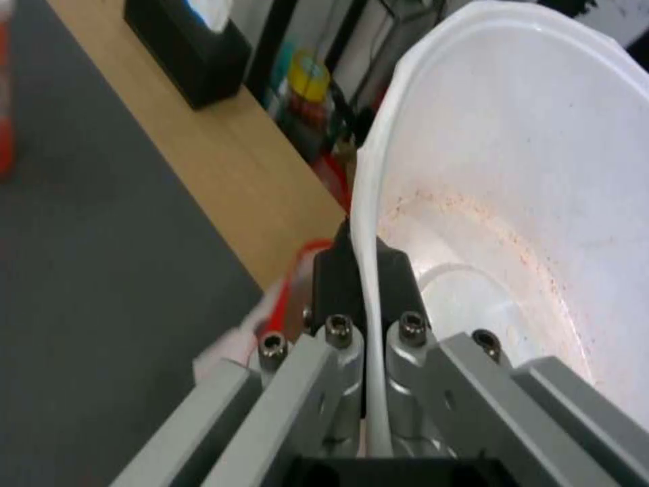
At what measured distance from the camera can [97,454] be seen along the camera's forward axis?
339mm

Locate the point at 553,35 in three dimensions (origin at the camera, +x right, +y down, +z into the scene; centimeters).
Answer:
(11.1, -7.6, 15.8)

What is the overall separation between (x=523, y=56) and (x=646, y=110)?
0.062 meters

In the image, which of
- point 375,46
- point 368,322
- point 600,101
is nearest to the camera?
point 368,322

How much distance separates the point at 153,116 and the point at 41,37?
0.580ft

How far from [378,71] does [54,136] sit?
1684 mm

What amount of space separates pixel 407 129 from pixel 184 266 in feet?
1.315

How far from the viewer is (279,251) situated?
0.585 m

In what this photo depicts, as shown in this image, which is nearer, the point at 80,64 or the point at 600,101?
the point at 600,101

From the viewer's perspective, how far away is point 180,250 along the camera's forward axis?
0.484 metres

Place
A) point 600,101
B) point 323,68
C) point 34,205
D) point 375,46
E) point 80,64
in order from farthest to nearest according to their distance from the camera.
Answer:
point 375,46 > point 323,68 > point 80,64 > point 34,205 > point 600,101

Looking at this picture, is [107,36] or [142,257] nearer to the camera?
[142,257]

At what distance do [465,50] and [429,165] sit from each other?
0.049 m

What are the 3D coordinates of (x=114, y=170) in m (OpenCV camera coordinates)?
(-0.310, -0.081, 0.484)

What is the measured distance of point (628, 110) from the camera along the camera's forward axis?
0.163 meters

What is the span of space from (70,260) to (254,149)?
0.354 m

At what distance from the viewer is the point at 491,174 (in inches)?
7.77

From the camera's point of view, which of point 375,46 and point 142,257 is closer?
point 142,257

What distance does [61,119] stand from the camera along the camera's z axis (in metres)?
0.473

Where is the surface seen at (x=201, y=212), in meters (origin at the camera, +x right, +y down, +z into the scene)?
(-0.199, -0.037, 0.531)

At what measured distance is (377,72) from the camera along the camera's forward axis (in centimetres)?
186.0

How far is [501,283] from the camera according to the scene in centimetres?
20.2

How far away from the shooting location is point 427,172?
0.191 meters
